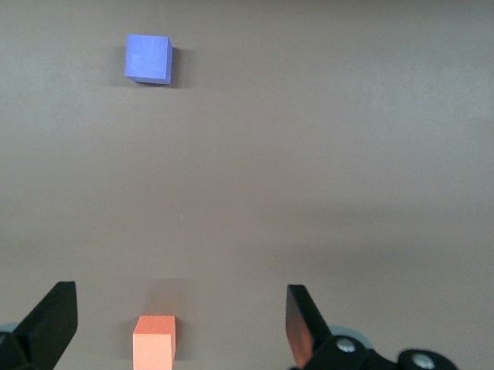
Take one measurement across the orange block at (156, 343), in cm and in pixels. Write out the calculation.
Real size ≈ 6.8 cm
Edge pixels: (132, 343), (175, 343)
Size in pixels = 175 - 132 = 43 px
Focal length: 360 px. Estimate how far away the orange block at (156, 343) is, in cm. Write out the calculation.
Distance = focal length * real size / size in pixels = 360 * 6.8 / 43 = 56.9 cm
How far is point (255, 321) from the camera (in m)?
0.610
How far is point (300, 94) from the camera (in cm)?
57.6
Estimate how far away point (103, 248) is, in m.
0.600
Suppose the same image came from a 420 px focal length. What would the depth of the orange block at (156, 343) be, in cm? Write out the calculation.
Distance = focal length * real size / size in pixels = 420 * 6.8 / 43 = 66.4 cm
